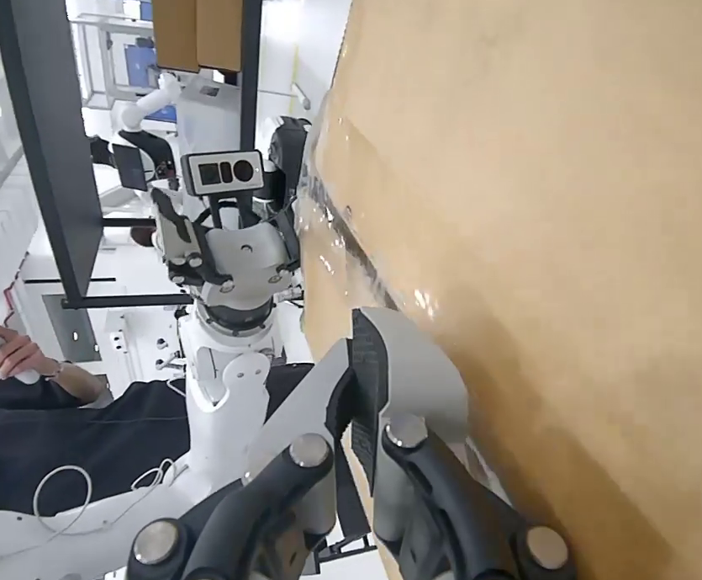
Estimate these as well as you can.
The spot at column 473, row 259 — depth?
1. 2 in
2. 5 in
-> 2
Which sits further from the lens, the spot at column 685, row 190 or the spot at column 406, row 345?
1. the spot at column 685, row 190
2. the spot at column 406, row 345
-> 2
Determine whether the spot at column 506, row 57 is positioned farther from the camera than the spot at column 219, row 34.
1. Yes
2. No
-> 2
